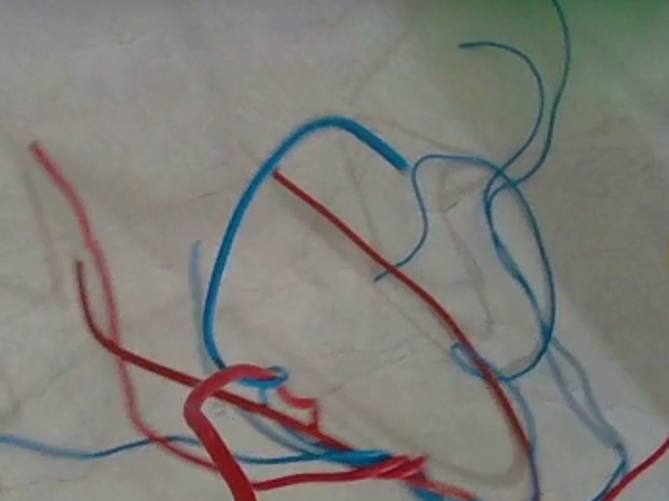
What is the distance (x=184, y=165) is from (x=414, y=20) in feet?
0.537

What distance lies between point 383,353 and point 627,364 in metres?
0.140

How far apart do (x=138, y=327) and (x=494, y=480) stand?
17.1 centimetres

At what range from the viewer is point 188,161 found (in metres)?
0.331

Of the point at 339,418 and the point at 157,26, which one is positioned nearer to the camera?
the point at 339,418

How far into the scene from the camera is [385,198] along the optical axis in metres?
0.369

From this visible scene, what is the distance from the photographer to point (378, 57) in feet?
1.307

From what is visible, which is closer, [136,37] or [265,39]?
[136,37]

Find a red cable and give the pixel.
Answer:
(232, 453)

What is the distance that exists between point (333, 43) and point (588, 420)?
0.733ft

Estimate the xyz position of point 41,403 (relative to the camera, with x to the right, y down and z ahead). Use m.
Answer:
(-0.108, 0.056, 0.269)

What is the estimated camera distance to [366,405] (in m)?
0.327

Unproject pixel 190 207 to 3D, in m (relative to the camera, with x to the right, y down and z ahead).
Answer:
(-0.062, -0.018, 0.323)

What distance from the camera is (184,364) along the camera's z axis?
0.298 m

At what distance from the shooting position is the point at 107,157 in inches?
12.40

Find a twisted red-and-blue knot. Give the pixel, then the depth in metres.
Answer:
(391, 469), 0.317 metres

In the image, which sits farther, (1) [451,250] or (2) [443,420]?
(1) [451,250]

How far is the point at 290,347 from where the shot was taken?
12.63 inches

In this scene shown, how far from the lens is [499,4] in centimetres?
45.2
